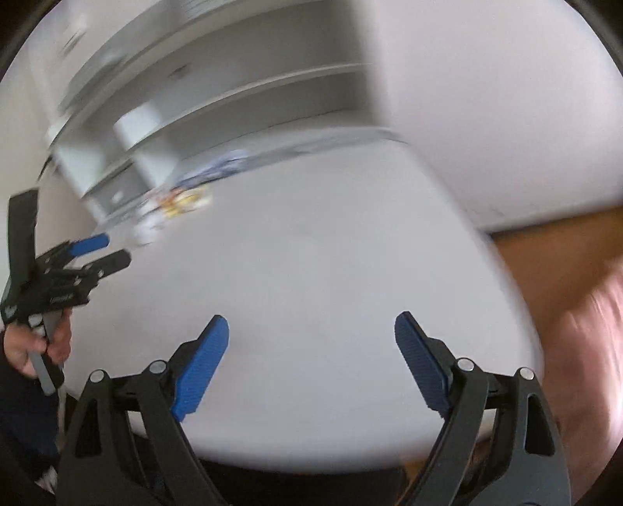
Input: Given point (362, 287) and point (329, 71), return the one closer to the camera.
Output: point (362, 287)
Input: I'd like the distance from the camera to point (146, 106). (in metres)
Output: 0.380
Input: What is the depth value of point (124, 344)? (in metres)
Output: 0.202
Input: How far is point (382, 341) from me, looking through this camera? (in metres)
Output: 0.158
